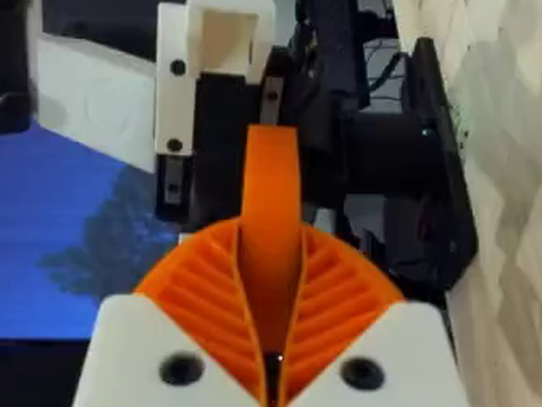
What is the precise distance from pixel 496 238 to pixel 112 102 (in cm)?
24.0

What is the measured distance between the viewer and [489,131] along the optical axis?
37.3 cm

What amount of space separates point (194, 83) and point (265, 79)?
0.04 m

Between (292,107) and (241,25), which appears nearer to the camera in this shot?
(241,25)

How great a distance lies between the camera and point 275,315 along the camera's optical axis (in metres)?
0.15

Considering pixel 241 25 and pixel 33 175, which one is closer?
pixel 241 25

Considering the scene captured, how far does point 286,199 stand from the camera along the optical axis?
161mm

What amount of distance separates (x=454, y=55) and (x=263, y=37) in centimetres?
24.8

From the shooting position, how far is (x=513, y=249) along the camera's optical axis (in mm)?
335

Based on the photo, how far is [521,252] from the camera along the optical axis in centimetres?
32.6

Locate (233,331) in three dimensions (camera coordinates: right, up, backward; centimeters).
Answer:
(-0.8, -2.7, -12.6)

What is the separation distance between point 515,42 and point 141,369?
308mm

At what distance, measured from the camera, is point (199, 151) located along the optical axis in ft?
0.97

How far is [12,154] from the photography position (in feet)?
9.95

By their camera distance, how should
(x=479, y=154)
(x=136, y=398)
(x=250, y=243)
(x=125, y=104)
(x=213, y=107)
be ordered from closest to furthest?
(x=136, y=398) → (x=250, y=243) → (x=213, y=107) → (x=125, y=104) → (x=479, y=154)

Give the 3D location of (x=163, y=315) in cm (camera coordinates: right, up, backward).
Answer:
(-2.3, -2.4, -12.4)

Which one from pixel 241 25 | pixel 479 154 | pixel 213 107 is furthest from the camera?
pixel 479 154

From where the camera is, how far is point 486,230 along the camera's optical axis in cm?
37.4

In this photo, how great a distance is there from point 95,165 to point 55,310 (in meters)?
0.77

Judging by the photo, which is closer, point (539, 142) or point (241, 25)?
point (241, 25)

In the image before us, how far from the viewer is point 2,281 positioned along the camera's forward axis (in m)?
2.78

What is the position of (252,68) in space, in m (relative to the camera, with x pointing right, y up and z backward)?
(-0.008, 0.058, -0.254)

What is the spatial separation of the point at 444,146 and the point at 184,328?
0.34 metres
